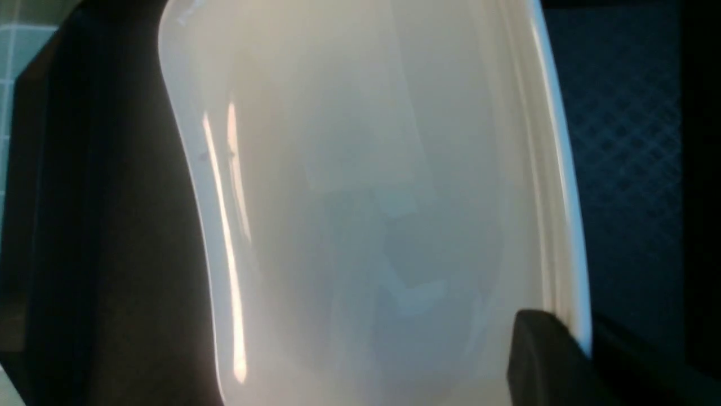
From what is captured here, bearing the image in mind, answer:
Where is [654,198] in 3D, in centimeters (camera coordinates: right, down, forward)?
(14.9, -0.7, 27.1)

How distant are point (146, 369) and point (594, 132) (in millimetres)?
298

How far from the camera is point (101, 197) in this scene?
33.4 cm

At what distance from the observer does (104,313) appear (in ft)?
1.07

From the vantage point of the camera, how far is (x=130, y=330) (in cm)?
32.2

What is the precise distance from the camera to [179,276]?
31.9cm

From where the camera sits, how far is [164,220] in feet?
1.07

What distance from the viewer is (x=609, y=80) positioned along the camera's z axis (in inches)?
11.07

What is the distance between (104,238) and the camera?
330mm

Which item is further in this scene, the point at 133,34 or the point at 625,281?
the point at 133,34

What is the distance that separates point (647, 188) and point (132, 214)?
30.5 centimetres

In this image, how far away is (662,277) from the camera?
26.4 centimetres

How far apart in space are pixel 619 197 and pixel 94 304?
0.32m

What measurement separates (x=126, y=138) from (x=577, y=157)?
0.28m

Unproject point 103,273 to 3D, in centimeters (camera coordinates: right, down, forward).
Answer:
(-17.1, 3.9, 32.8)

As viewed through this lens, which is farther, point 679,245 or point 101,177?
point 101,177
